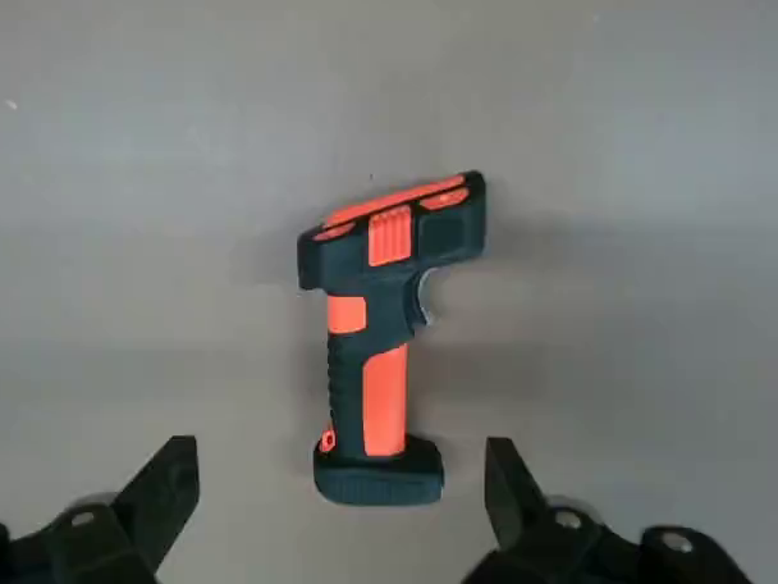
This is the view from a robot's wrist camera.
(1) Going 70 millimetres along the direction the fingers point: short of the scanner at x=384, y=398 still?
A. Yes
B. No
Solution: A.
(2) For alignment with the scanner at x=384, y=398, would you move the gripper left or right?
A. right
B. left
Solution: A.
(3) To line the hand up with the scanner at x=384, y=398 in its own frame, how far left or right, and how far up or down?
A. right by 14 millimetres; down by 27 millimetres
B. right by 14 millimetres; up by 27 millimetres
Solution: A.
